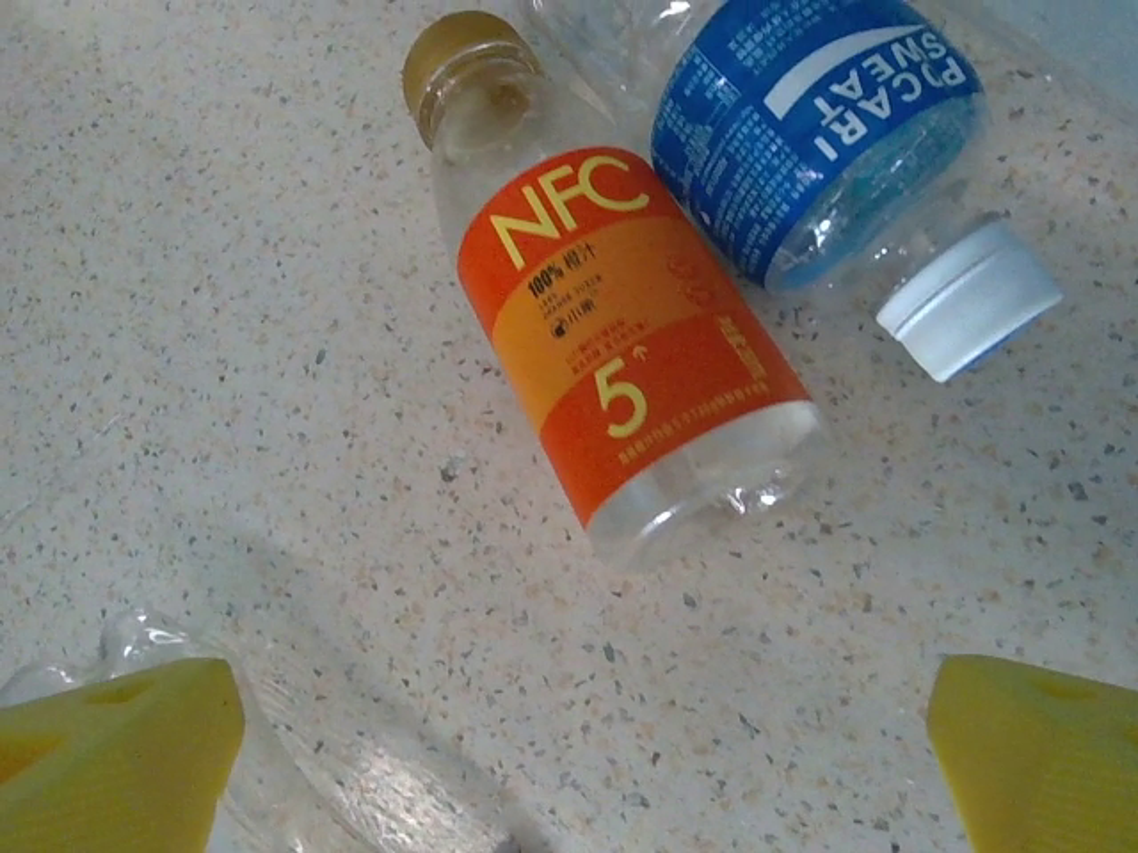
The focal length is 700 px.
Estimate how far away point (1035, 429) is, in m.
0.171
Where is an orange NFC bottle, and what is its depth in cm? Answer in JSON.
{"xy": [673, 418], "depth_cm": 13.4}
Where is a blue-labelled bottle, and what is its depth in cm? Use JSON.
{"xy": [811, 128], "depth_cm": 13.8}
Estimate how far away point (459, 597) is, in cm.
20.6
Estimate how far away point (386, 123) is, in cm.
24.4
